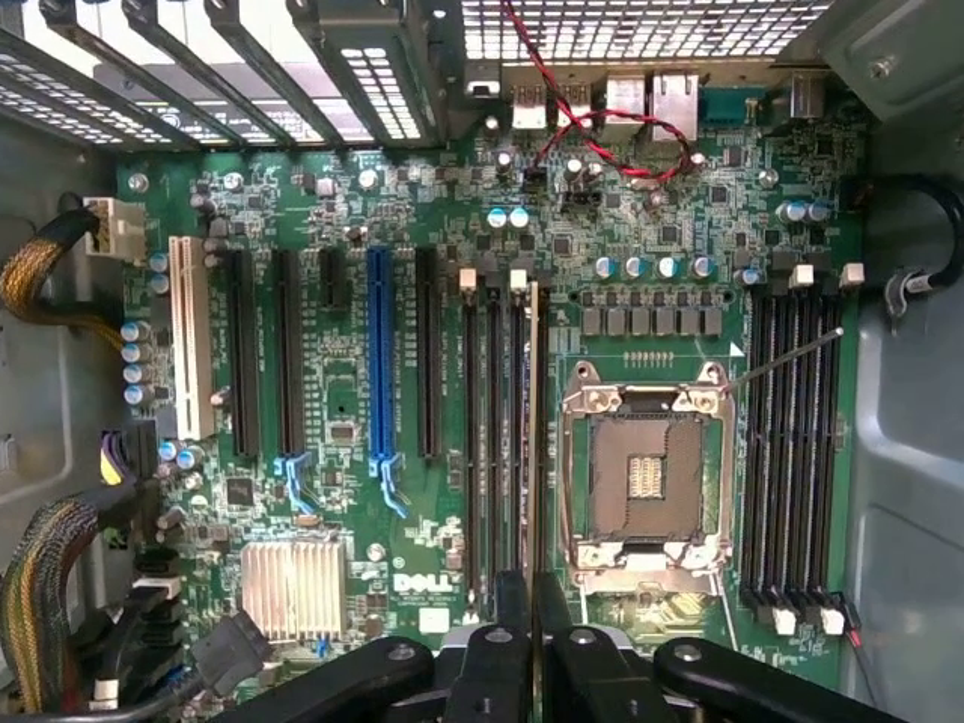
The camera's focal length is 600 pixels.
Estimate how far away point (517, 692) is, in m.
0.083
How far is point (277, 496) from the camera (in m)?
0.268
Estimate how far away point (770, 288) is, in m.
0.238
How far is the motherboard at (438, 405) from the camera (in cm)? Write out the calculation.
True size: about 31.9 cm
Edge pixels: (134, 412), (853, 397)
Size in pixels = sqrt((853 - 134)^2 + (412 - 397)^2) = 719 px
Depth = focal length * true size / size in pixels = 600 * 31.9 / 719 = 26.6 cm
